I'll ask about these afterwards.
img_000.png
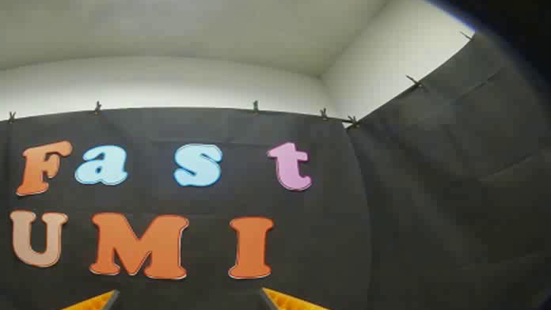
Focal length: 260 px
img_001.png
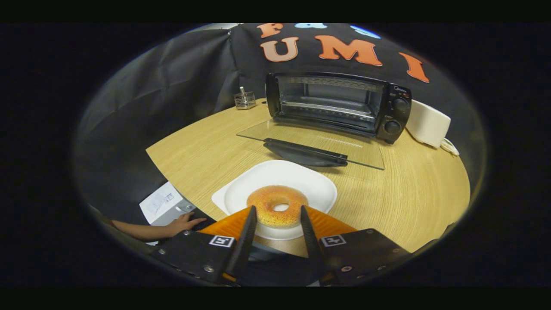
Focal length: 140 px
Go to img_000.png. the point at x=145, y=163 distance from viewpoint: 0.94 metres
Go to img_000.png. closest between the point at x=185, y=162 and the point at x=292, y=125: the point at x=185, y=162
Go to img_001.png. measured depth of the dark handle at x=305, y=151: 0.23 metres
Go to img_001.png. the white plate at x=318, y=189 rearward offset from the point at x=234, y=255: 0.14 metres
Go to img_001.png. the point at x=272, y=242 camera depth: 0.14 metres
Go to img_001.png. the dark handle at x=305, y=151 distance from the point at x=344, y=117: 0.18 metres
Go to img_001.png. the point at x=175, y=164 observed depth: 0.31 metres
